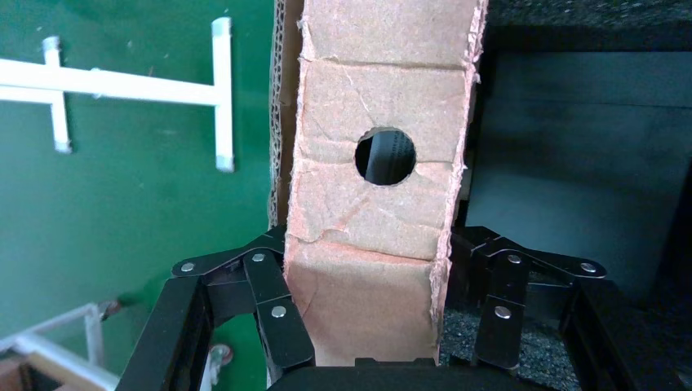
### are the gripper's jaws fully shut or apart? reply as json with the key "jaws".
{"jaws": "apart"}

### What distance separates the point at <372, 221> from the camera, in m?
Approximately 0.115 meters.

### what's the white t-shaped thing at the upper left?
it looks like the white metal leg or base of some furniture or a stand.

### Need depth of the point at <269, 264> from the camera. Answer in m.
Approximately 0.117 meters.

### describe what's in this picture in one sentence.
a black two-fingered gripper is around a worn piece of brown cardboard with a round hole in it, with a green floor and white metal frames on the left and dark surfaces on the right.

